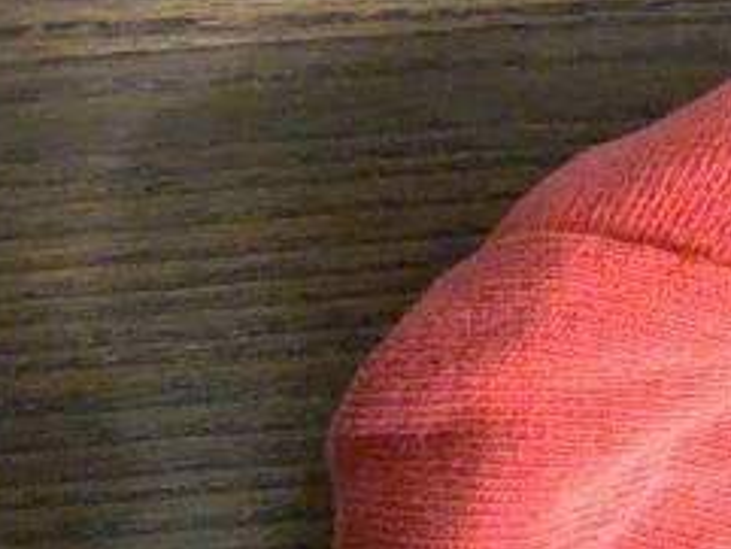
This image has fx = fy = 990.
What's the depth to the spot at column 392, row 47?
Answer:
9.7 cm.
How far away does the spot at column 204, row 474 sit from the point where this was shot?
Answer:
9.8 cm.
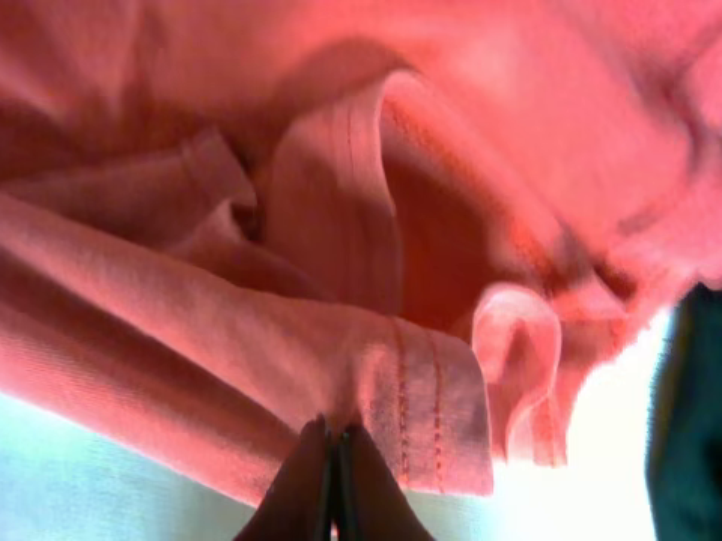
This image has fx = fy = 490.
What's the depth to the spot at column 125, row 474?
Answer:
21.9 cm.
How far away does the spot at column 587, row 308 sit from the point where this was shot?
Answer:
14.7 cm.
